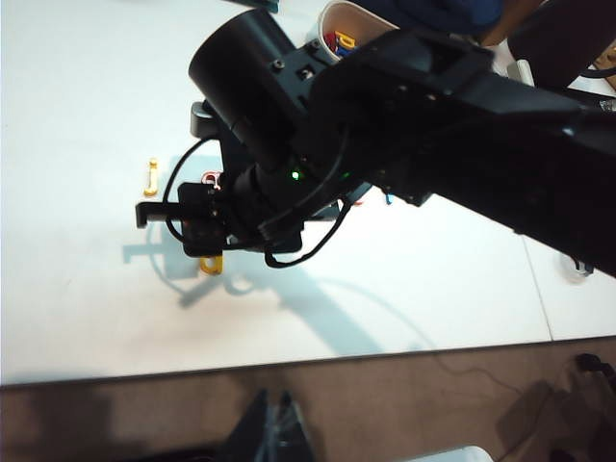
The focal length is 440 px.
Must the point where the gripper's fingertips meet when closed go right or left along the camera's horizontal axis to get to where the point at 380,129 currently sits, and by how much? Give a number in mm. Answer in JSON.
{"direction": "right", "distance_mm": 36}

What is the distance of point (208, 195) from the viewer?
0.334m

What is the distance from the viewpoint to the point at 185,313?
41.8 centimetres

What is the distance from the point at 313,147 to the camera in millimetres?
209

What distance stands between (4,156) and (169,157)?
0.484 ft

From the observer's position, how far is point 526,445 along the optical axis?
1.374m

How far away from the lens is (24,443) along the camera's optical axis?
0.856 metres

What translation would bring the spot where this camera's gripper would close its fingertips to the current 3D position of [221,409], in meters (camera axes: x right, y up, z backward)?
(-0.210, -0.374, -0.925)

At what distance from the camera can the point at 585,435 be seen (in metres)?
1.473

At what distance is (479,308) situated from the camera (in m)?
0.558

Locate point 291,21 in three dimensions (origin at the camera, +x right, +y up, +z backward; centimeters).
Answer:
(-3.5, 29.5, -61.4)

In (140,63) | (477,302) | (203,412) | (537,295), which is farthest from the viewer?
(203,412)

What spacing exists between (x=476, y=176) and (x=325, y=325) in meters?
0.330

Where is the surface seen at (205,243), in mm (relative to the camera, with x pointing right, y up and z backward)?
(-82, -8, -325)

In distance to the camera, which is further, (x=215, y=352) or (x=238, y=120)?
(x=215, y=352)

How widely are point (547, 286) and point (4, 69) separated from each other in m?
0.706

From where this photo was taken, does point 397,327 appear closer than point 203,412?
Yes

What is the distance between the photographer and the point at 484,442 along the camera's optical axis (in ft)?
4.353

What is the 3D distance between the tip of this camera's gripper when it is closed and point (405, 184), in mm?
120

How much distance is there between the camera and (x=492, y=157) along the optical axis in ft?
0.525

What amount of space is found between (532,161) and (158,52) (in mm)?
481

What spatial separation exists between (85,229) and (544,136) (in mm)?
395

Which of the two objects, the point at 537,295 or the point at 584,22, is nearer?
the point at 537,295

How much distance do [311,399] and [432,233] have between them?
75.7 cm

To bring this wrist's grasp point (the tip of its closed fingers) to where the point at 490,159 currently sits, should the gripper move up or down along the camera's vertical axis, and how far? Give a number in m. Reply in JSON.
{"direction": "up", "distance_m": 0.065}

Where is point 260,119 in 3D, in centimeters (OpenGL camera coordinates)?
(-3.0, 6.0, -23.2)

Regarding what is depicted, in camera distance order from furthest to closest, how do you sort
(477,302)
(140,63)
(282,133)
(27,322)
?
1. (477,302)
2. (140,63)
3. (27,322)
4. (282,133)
